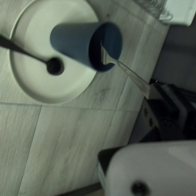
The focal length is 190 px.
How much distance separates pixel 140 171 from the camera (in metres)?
0.075

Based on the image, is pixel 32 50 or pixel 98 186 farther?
pixel 98 186

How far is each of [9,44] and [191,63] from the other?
26.18 inches

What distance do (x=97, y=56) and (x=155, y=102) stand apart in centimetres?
28.3

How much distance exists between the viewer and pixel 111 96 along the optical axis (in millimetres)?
660

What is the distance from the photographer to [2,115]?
415mm

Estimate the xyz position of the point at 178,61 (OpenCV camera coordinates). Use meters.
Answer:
(0.316, -0.146, 0.801)

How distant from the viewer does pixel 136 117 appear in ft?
2.707

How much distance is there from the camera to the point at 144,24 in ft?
2.147

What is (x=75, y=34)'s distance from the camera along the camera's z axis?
0.358m

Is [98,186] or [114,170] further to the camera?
[98,186]

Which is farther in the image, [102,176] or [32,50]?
[32,50]

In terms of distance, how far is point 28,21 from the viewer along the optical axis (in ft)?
1.266

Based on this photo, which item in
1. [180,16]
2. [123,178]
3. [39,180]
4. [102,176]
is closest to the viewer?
[123,178]

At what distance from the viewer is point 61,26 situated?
41.4 cm

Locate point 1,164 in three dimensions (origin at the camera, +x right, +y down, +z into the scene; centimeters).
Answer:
(-23.0, 15.8, 45.3)

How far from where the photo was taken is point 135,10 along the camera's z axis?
600 mm

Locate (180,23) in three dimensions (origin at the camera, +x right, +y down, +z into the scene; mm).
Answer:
(260, -238, 642)

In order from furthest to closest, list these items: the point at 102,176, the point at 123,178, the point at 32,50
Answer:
the point at 32,50 → the point at 102,176 → the point at 123,178

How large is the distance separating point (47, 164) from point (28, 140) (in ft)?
0.382

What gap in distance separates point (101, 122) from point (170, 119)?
0.551 metres

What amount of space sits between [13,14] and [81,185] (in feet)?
1.970
